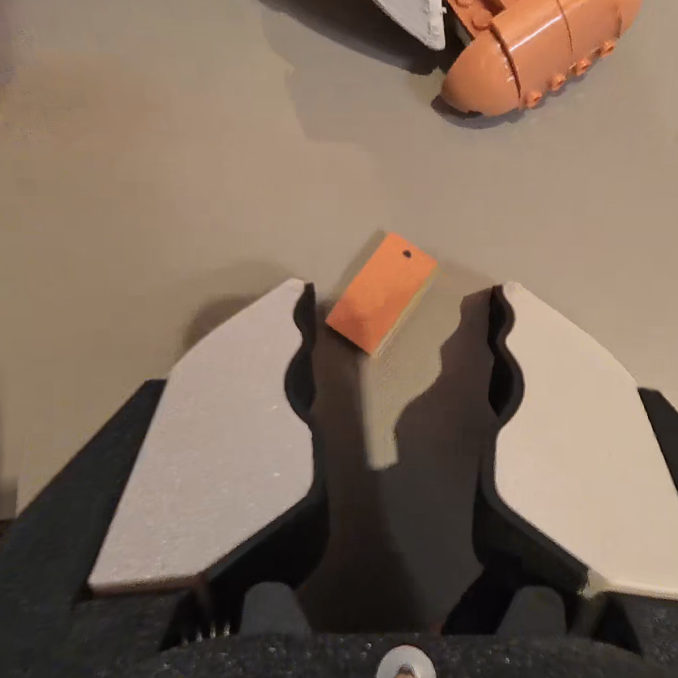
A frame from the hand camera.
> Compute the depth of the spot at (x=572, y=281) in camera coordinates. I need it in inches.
~6 in
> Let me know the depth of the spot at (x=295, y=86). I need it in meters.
~0.16 m
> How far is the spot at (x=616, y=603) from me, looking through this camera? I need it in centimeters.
~6 cm
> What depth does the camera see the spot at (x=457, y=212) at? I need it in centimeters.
~15 cm
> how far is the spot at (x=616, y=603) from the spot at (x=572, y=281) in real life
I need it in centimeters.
~10 cm
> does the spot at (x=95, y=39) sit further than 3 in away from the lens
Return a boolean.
True
